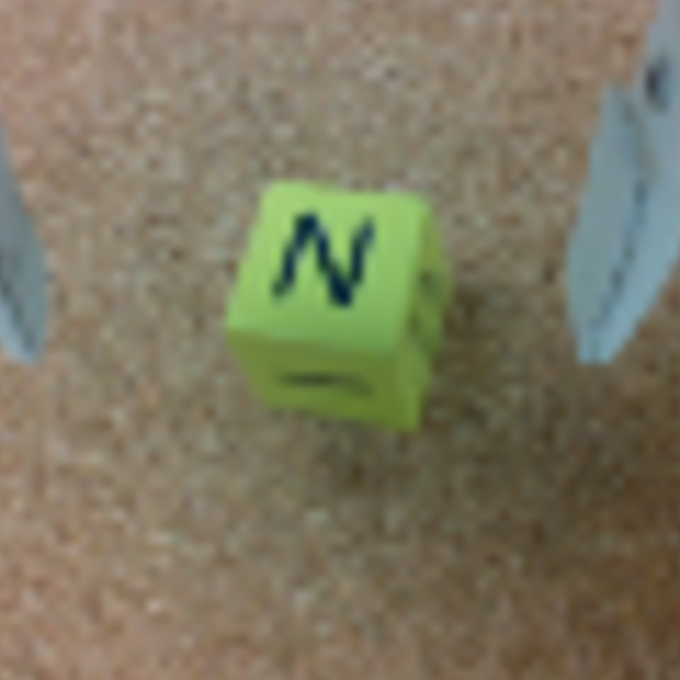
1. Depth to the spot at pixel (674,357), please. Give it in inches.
9.7 in
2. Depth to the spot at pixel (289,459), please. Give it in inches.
9.9 in
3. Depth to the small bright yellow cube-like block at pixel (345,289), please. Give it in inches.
9.0 in
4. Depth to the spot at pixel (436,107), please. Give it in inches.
11.3 in
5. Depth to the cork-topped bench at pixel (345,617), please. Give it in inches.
9.1 in
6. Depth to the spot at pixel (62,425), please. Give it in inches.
10.4 in
